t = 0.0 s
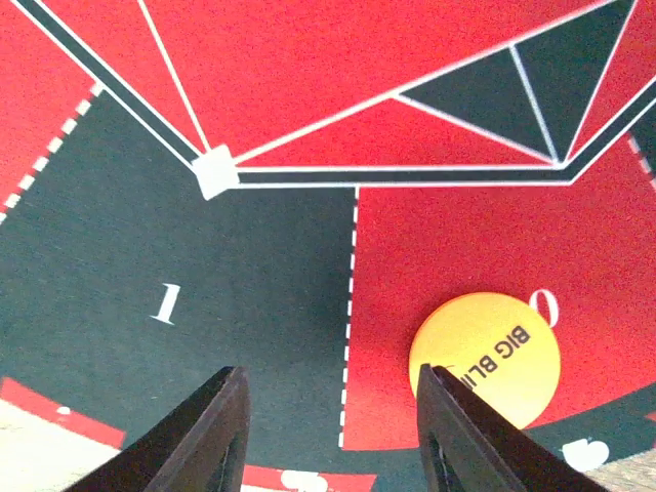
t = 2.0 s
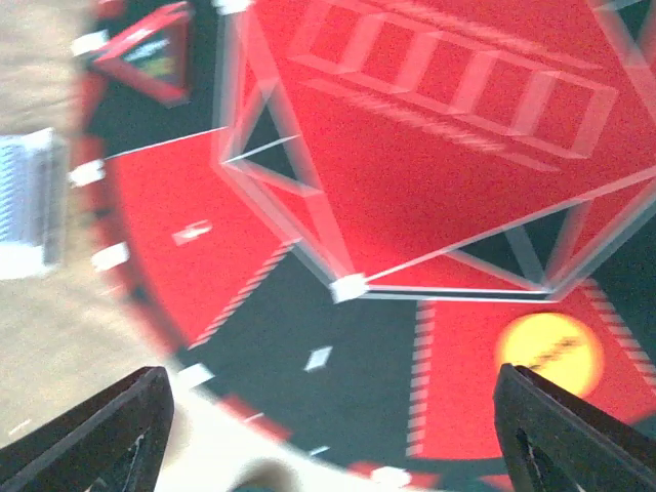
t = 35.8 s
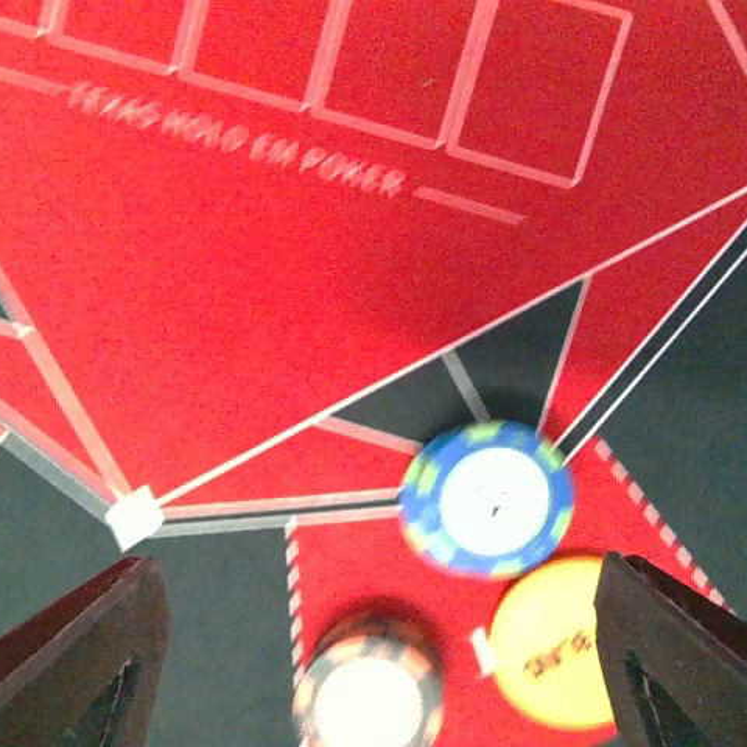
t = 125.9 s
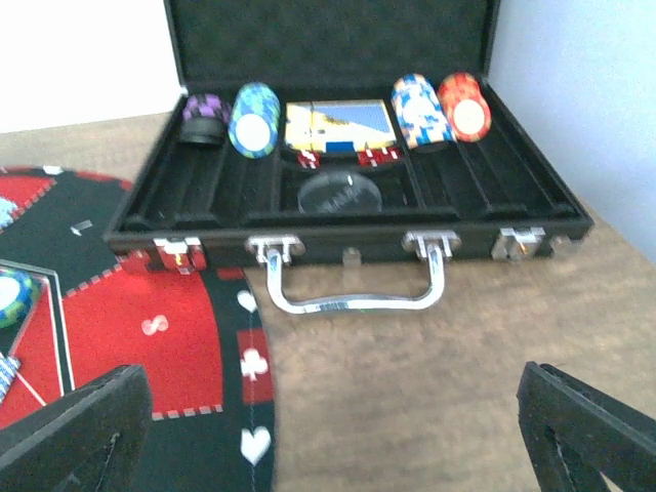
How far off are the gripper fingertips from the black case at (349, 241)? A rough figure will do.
Around 15 cm.
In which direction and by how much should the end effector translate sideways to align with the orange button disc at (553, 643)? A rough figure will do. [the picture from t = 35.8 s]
Right by 5 cm.
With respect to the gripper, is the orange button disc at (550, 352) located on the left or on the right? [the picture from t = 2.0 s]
Right.
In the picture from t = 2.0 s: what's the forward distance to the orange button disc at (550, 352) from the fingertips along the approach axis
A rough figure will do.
Around 10 cm.
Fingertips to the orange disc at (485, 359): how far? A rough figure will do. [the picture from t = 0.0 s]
Around 6 cm.
